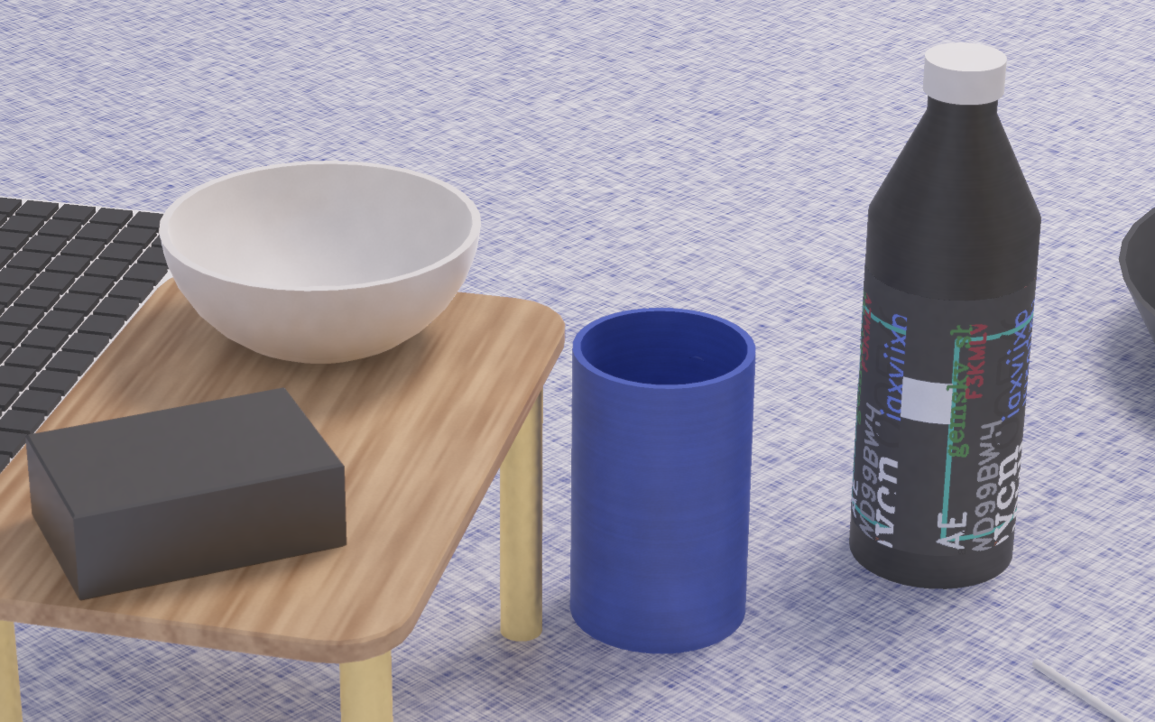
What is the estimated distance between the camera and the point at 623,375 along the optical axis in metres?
1.130

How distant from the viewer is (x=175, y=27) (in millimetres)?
1714

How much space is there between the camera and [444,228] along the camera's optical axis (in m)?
1.076

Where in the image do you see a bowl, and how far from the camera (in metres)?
[320, 248], 1.095 metres

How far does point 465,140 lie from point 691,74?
158 mm

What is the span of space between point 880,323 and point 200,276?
268 mm

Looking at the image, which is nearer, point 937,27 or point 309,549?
point 309,549

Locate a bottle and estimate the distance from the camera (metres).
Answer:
(946, 338), 1.109 metres

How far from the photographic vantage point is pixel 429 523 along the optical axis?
94.3cm

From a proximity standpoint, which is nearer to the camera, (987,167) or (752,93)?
(987,167)

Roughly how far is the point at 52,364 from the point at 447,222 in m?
0.283

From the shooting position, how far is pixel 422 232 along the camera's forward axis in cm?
108.5

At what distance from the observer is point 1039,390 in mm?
1311

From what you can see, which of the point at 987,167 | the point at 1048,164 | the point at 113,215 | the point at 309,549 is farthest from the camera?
the point at 1048,164

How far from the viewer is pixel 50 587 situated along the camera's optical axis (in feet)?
2.970

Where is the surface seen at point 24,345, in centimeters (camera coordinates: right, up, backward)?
(-24.3, 0.7, -130.5)

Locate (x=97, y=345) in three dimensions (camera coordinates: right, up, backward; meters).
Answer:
(-0.211, 0.007, -1.305)

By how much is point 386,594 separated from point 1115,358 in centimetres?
53.4

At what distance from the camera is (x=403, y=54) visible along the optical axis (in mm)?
1677
